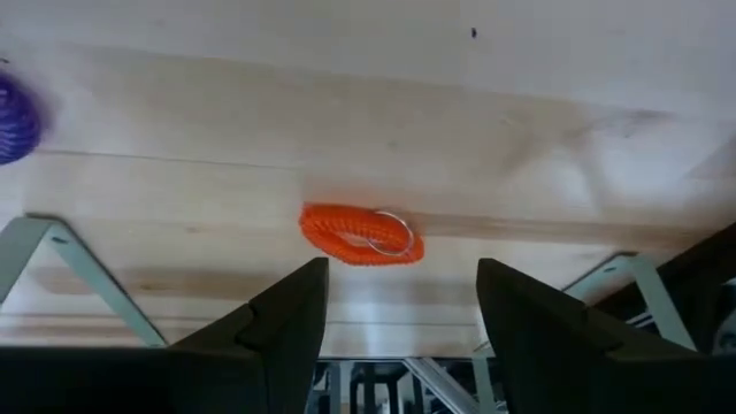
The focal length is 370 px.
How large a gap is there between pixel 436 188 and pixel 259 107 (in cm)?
7.6

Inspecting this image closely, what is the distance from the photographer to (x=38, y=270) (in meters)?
0.202

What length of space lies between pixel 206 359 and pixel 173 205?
13.2 centimetres

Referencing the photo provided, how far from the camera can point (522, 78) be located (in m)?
0.112

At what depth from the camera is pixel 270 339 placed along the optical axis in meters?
0.063

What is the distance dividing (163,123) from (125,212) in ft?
0.203

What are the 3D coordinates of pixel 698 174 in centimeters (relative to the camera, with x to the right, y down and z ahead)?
(13.6, -1.4, 15.2)

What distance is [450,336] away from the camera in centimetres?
32.6

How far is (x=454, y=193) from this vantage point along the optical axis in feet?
0.517

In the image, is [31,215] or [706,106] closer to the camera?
[706,106]

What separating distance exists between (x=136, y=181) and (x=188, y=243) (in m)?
0.048

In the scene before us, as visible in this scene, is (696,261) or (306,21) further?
(696,261)

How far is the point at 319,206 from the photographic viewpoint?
0.162m

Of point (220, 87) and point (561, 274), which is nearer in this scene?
point (220, 87)

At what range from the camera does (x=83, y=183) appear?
144 millimetres

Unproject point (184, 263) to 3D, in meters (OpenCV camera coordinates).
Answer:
(-0.099, 0.030, 0.200)

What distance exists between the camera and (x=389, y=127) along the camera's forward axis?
126 millimetres
